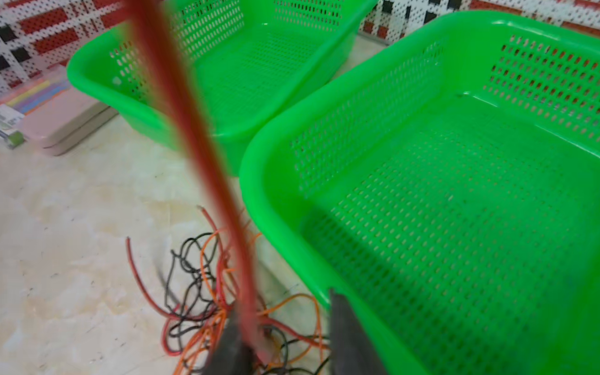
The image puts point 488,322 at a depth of 9.9 inches.
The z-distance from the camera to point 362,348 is 3.0 inches.
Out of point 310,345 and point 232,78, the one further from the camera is point 232,78.
